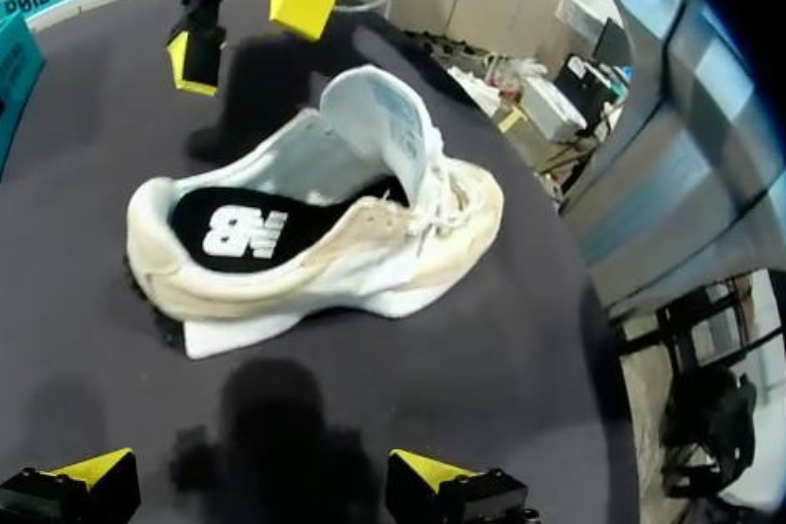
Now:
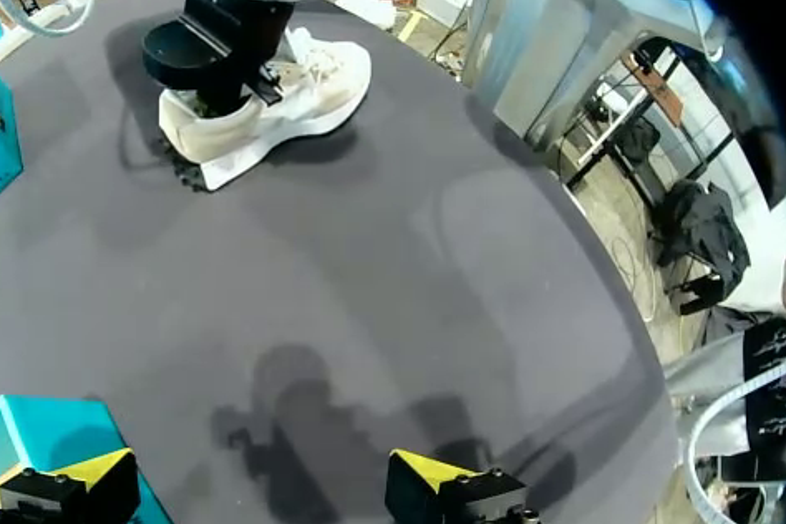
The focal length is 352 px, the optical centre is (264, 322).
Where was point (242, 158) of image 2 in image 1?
[254, 328]
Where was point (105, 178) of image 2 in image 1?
[70, 254]
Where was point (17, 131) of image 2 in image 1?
[17, 124]
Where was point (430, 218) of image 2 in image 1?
hidden
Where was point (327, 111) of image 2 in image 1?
[416, 287]
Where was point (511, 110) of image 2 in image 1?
[602, 281]
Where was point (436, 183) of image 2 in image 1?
[511, 439]
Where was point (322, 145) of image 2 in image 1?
[386, 332]
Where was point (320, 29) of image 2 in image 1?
[438, 116]
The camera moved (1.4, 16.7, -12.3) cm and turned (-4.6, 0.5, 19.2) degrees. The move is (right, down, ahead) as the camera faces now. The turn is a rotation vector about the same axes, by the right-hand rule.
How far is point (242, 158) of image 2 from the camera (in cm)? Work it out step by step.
Match in image 1: (254, 328)
Lens distortion: too large to triangulate
Estimated depth ≈ 35.3 cm
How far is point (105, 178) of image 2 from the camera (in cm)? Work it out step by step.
Match in image 1: (70, 254)
Lens distortion: too large to triangulate
Estimated depth ≈ 39.9 cm
